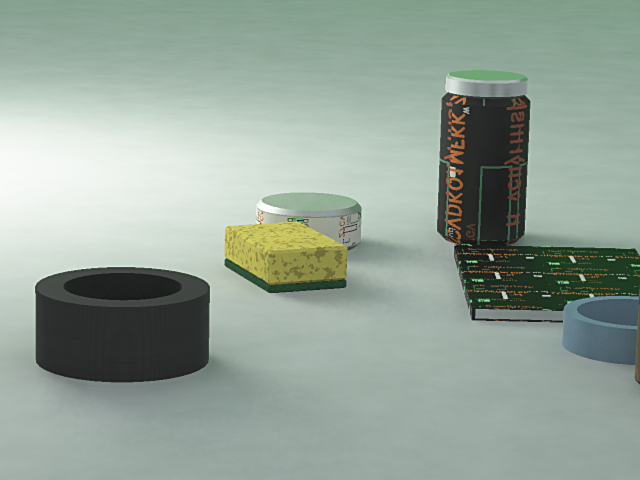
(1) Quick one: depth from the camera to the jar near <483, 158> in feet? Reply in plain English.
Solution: Close to 5.7 ft.
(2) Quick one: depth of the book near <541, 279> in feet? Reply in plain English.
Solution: Close to 5.3 ft.
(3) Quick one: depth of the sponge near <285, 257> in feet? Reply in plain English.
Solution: Close to 5.2 ft.
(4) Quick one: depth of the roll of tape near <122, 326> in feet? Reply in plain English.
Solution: Close to 4.4 ft.
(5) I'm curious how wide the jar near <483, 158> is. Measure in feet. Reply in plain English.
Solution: 0.2 ft
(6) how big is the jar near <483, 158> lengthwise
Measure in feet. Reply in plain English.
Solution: About 0.5 ft, I think.
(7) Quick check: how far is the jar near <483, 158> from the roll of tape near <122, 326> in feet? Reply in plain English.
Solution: Straight line: 1.6 ft.
